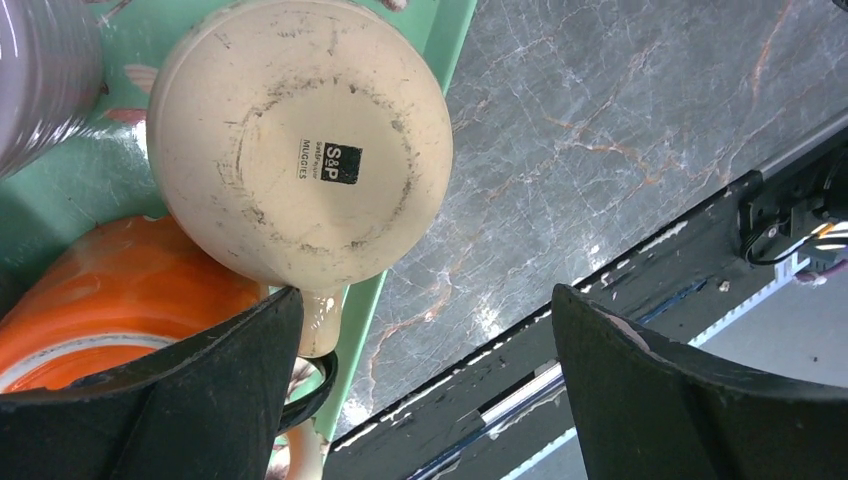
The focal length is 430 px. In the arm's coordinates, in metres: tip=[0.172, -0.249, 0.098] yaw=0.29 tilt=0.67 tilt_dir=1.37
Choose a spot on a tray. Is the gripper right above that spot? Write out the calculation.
Tray: pixel (86, 185)
Spot straight below the gripper: (368, 229)
Offset right in the image ≈ -0.117 m
Offset up in the image ≈ 0.033 m
Image right, in the arm's axes = (cos(yaw), sin(yaw)) = (cos(0.29), sin(0.29)) = (0.958, 0.286)
Image up, in the arm's axes = (-sin(yaw), cos(yaw)) = (-0.286, 0.958)
Move = offset right × image right + offset up × image up = -0.117 × (0.958, 0.286) + 0.033 × (-0.286, 0.958) = (-0.122, -0.002) m
New position = tip + move = (0.172, -0.249) + (-0.122, -0.002) = (0.050, -0.251) m
Length of the move = √((-0.122)² + (-0.002)²) = 0.122 m
Lined up (within 0.02 m)? 0.122 ≥ 0.02, so no
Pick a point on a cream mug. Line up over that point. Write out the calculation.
Cream mug: pixel (301, 140)
Spot straight below the gripper: (368, 229)
Offset right in the image ≈ -0.037 m
Offset up in the image ≈ 0.054 m
Image right, in the arm's axes = (cos(yaw), sin(yaw)) = (cos(0.29), sin(0.29)) = (0.958, 0.286)
Image up, in the arm's axes = (-sin(yaw), cos(yaw)) = (-0.286, 0.958)
Move = offset right × image right + offset up × image up = -0.037 × (0.958, 0.286) + 0.054 × (-0.286, 0.958) = (-0.051, 0.041) m
New position = tip + move = (0.172, -0.249) + (-0.051, 0.041) = (0.121, -0.208) m
Length of the move = √((-0.051)² + 0.041²) = 0.065 m
Lined up already (within 0.02 m)? 0.065 ≥ 0.02, so no
